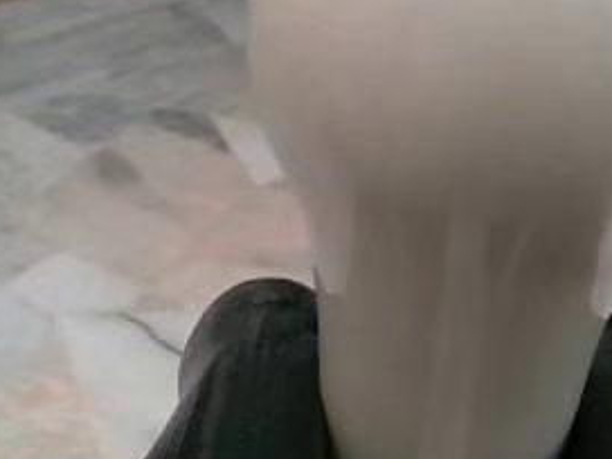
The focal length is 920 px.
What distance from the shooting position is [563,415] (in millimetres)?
69

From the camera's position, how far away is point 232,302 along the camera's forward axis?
9.6 centimetres

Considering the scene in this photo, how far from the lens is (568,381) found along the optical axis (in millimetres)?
66

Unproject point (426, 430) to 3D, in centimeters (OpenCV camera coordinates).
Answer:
(0.9, 1.5, 6.7)

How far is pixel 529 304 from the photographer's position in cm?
6.0

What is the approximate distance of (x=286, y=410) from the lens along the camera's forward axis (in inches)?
2.73

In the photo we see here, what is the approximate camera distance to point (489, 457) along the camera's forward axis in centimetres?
6.8

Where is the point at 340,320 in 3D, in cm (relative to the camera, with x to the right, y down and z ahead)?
(0.3, 0.7, 6.7)

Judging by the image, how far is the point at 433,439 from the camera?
0.07m

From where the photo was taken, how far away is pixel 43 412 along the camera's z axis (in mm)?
1111

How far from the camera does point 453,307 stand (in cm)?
6.0

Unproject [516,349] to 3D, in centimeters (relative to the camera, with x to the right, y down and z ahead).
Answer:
(1.4, 0.8, 6.2)
